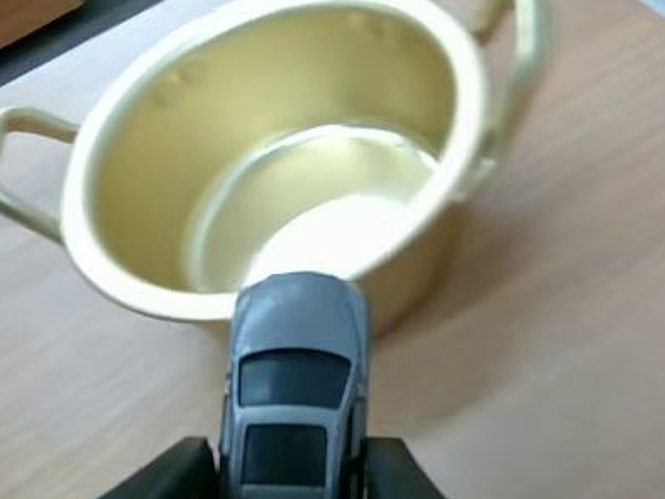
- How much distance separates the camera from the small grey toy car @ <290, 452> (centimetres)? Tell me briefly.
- It's about 10.6 centimetres away.
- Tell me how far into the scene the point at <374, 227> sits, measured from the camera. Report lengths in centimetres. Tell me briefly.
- Depth: 28.1 centimetres.
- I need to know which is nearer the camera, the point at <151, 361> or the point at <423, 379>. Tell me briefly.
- The point at <423, 379> is the nearer one.
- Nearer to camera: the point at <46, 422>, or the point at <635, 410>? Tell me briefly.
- The point at <635, 410> is nearer.
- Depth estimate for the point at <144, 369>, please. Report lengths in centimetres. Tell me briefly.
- That's 28.2 centimetres.
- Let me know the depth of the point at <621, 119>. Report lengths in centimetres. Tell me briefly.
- The point at <621, 119> sits about 28.2 centimetres away.
